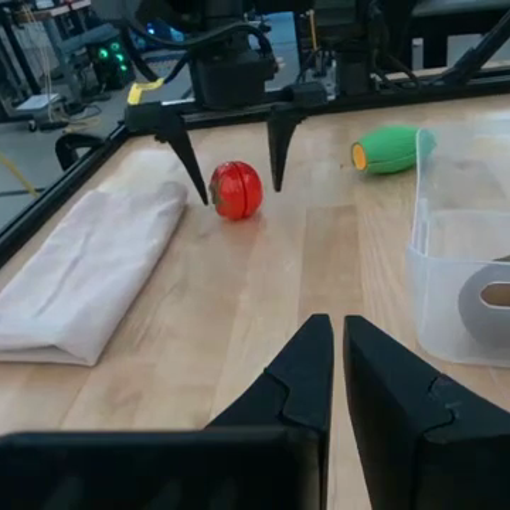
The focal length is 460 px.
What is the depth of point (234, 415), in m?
0.062
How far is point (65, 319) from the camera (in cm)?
33.2
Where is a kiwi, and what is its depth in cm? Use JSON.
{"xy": [503, 325], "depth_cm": 25.4}
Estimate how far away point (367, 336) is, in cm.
9.2
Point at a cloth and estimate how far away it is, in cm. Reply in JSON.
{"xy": [47, 323], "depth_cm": 33.4}
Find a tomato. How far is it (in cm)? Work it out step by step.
Location: (235, 186)
Endpoints: (235, 162), (235, 218)
Apparent size = 218 - 162 = 56 px
True size ~ 5.3 cm
Distance from the camera = focal length * true size / apparent size = 460 * 5.3 / 56 = 43.5 cm
